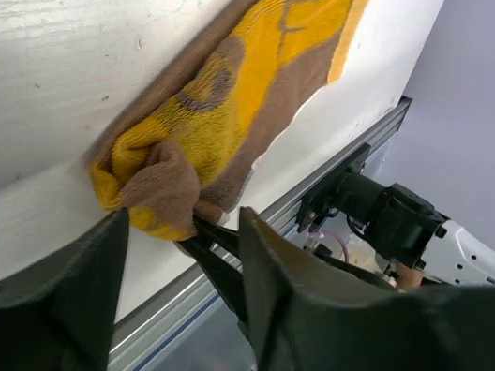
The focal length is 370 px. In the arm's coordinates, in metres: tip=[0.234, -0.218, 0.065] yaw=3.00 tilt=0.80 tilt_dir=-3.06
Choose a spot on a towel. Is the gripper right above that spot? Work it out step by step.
Towel: pixel (174, 159)
Going straight down, the gripper lands at: (108, 149)
Gap right in the picture ~ 0.025 m
Gap up in the picture ~ -0.010 m
Picture right, in the arm's axes = (cos(yaw), sin(yaw)) = (cos(3.00), sin(3.00)) = (-0.990, 0.141)
Picture up, in the arm's axes = (-sin(yaw), cos(yaw)) = (-0.141, -0.990)
Move = gap right * picture right + gap up * picture up = 0.025 * (-0.990, 0.141) + (-0.010) * (-0.141, -0.990) = (-0.023, 0.013) m
New position = tip + move = (0.234, -0.218) + (-0.023, 0.013) = (0.211, -0.205) m
Distance to move = sqrt((-0.023)**2 + 0.013**2) = 0.026 m
Lined up (within 0.02 m)? 0.026 >= 0.02, so no
